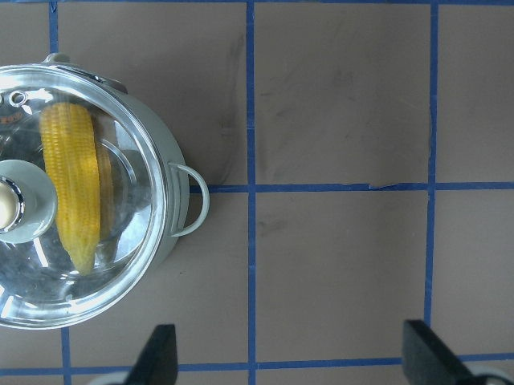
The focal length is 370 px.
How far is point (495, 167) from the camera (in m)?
0.491
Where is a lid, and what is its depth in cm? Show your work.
Pixel: (83, 204)
Opposite edges: (82, 76), (82, 320)
Size in the image = 320 - 76 = 244 px
Actual size: about 22.8 cm
Depth = focal length * actual size / size in the image = 370 * 22.8 / 244 = 34.6 cm
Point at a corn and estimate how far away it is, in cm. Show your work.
Pixel: (65, 122)
Opposite edges: (62, 103), (86, 273)
Size in the image = sqrt((86 - 62)^2 + (273 - 103)^2) = 172 px
Actual size: about 17.3 cm
Depth = focal length * actual size / size in the image = 370 * 17.3 / 172 = 37.2 cm
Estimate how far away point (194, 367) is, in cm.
49.7
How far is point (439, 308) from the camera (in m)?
0.504
